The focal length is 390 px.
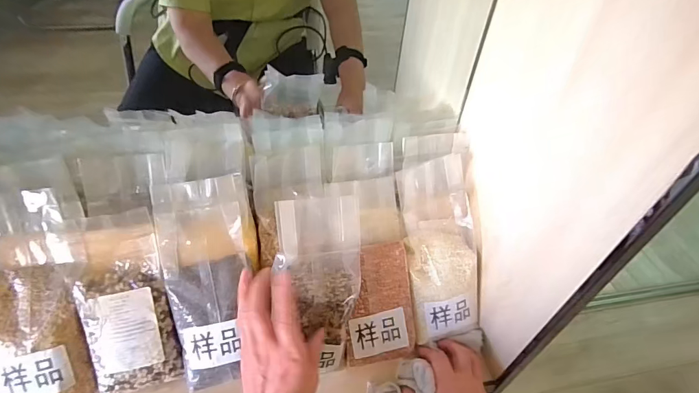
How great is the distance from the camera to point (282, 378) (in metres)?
0.37

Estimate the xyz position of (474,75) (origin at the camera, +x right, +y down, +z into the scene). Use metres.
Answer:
(0.157, -0.151, 0.493)

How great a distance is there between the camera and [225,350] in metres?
0.45

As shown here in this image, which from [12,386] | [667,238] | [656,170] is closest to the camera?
[656,170]

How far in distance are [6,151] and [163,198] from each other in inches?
7.34

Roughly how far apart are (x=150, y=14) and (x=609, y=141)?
47.20 inches

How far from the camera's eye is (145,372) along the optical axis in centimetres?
44.6

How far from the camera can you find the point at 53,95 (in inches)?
63.57

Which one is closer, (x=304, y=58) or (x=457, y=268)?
(x=457, y=268)

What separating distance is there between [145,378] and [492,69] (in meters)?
0.54

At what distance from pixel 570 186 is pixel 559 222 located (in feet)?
0.12

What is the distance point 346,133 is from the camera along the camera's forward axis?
1.687 feet

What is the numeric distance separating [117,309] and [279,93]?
0.40 metres

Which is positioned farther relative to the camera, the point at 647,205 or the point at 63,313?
the point at 63,313

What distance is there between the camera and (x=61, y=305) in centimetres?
43.4

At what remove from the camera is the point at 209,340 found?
44.2 centimetres

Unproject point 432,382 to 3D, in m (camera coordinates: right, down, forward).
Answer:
(0.095, 0.212, 0.438)

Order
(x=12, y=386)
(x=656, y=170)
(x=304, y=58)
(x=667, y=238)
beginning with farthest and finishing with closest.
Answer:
(x=667, y=238) > (x=304, y=58) > (x=12, y=386) > (x=656, y=170)

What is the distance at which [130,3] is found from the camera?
1.07 metres

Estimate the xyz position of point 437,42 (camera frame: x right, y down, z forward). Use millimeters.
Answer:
(134, -234, 601)

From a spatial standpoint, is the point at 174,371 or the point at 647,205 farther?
the point at 174,371

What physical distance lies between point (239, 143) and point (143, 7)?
873 millimetres

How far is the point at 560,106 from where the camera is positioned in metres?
0.35
